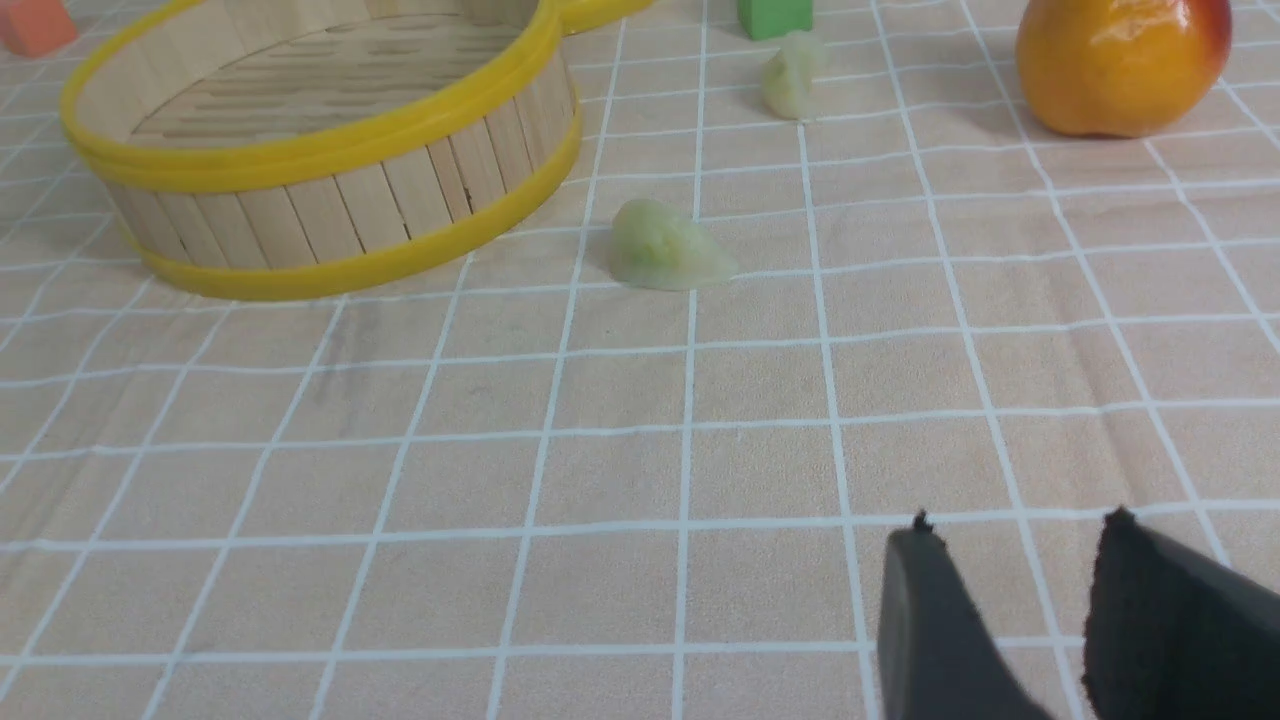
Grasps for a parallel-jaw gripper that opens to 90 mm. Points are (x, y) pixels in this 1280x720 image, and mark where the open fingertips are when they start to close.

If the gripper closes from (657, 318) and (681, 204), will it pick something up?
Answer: Yes

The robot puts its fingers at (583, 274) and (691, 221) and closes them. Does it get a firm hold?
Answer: Yes

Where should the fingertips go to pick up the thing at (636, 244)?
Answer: [[623, 305], [698, 216]]

